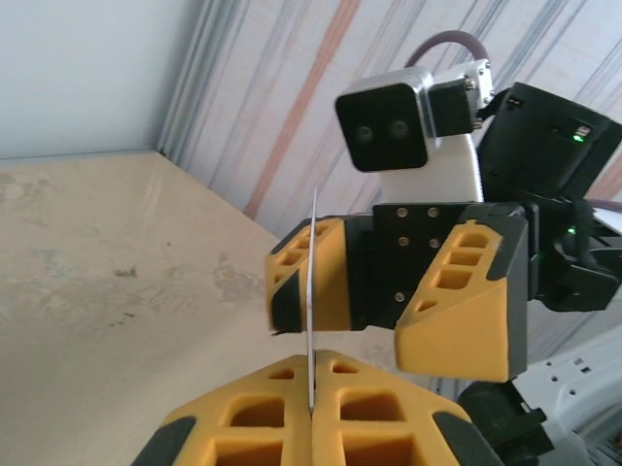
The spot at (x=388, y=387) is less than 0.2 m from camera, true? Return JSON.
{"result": true}
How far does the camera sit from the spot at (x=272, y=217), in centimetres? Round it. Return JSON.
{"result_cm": 84}
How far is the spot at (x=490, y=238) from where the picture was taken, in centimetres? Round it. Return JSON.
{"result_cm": 14}
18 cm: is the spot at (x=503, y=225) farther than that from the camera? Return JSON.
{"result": false}
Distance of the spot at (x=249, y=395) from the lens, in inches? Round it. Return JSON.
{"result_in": 3}
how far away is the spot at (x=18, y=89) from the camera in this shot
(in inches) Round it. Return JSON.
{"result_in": 24}
